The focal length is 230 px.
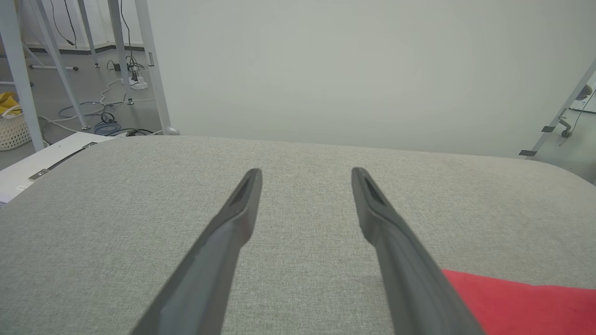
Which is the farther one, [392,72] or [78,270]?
[392,72]

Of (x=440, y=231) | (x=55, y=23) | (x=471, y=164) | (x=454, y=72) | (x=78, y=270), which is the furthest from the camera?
(x=55, y=23)

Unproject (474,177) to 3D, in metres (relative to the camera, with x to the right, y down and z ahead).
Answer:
(0.322, 0.035, 0.404)

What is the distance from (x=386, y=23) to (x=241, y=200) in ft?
2.010

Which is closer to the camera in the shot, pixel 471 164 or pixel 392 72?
pixel 471 164

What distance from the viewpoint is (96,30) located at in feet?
7.246

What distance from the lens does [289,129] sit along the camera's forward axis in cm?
70.0

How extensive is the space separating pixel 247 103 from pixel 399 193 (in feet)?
1.580

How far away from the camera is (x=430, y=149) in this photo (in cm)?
74.3

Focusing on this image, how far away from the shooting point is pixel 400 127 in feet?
2.286

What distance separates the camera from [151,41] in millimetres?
561

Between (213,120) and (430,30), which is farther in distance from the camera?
(213,120)

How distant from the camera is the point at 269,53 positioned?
0.577 m

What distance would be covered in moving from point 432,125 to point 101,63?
9.255ft

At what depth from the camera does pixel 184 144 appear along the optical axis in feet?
1.364

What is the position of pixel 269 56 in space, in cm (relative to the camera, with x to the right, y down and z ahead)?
(-7.0, -26.4, 58.1)

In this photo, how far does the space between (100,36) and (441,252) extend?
330.6 centimetres

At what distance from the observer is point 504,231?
0.294 meters

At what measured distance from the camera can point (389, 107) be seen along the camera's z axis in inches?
25.95

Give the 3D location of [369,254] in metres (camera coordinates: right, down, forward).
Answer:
(0.079, 0.105, 0.247)

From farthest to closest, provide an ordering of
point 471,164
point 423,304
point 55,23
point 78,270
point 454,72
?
point 55,23 → point 454,72 → point 471,164 → point 78,270 → point 423,304

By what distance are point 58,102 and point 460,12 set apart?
2.087 m

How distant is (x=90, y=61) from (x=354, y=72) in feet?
9.055
